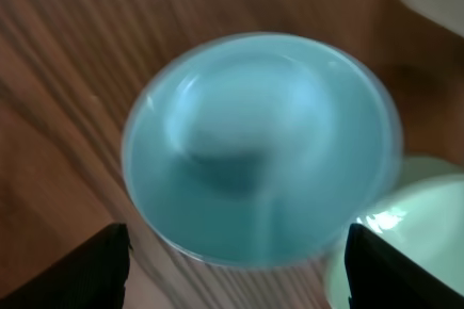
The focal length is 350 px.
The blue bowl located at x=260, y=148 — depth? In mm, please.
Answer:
203 millimetres.
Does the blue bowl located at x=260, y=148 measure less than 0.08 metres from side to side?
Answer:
No.
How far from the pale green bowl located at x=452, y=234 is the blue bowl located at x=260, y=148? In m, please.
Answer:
0.151 metres.
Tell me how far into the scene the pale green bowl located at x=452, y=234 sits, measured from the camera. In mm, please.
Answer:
235 millimetres.
